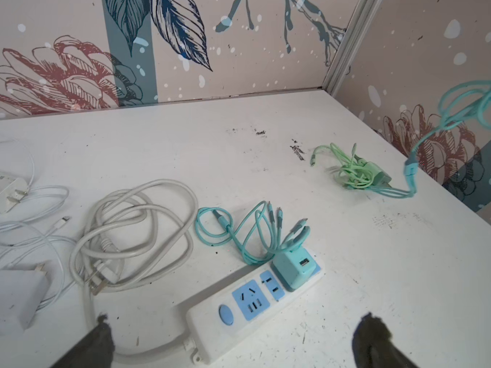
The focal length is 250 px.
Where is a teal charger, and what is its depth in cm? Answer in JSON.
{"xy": [294, 263], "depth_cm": 26.9}
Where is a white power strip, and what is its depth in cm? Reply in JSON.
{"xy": [233, 312], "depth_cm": 26.8}
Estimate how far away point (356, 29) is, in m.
0.70
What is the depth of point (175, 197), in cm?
39.1
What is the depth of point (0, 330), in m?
0.22
